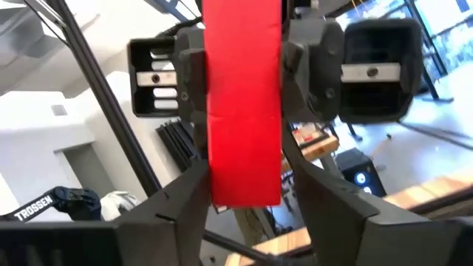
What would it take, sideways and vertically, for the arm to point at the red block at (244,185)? 0.006m to the left, then 0.001m down.
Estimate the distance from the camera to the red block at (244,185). 0.101m.
